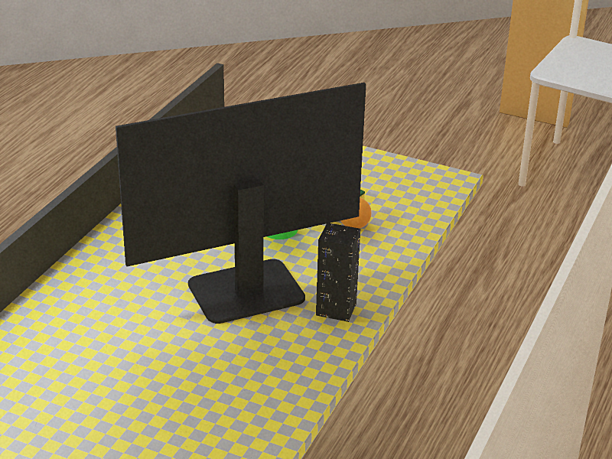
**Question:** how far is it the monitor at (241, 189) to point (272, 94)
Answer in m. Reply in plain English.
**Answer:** The distance from the monitor at (241, 189) to point (272, 94) is 2.82 metres.

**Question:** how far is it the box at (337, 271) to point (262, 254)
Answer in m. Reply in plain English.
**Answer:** The distance from the box at (337, 271) to point (262, 254) is 0.17 metres.

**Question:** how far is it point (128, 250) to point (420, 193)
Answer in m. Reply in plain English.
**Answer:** The distance from point (128, 250) to point (420, 193) is 0.83 metres.

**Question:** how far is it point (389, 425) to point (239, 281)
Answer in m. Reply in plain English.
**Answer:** The distance from point (389, 425) to point (239, 281) is 1.13 metres.

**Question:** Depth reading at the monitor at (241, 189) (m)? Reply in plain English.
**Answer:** The depth of the monitor at (241, 189) is 2.46 metres.

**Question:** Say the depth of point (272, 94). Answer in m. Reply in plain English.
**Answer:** Judging by eye, point (272, 94) is 5.24 metres from the camera.

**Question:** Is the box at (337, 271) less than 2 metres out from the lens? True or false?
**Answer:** false

